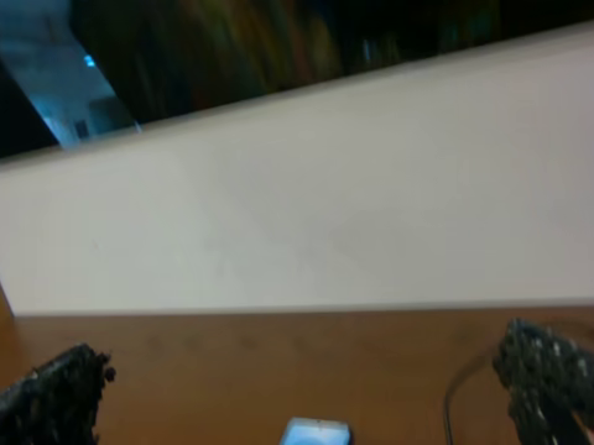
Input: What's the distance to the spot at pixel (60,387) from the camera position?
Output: 8.0 centimetres
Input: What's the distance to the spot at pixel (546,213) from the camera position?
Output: 56.9 centimetres
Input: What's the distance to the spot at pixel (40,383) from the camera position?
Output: 7.5 centimetres
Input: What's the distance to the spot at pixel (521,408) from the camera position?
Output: 7.8 centimetres
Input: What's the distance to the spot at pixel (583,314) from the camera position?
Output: 56.5 centimetres
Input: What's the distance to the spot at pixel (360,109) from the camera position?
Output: 59.8 centimetres
